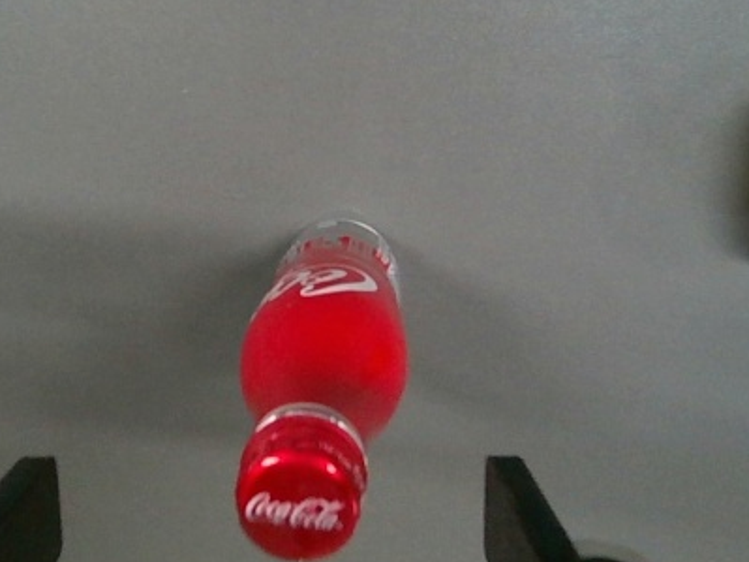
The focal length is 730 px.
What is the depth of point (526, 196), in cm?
31.8
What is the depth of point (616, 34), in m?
0.303
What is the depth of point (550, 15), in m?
0.303
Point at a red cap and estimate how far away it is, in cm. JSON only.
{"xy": [303, 480], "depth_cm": 14.5}
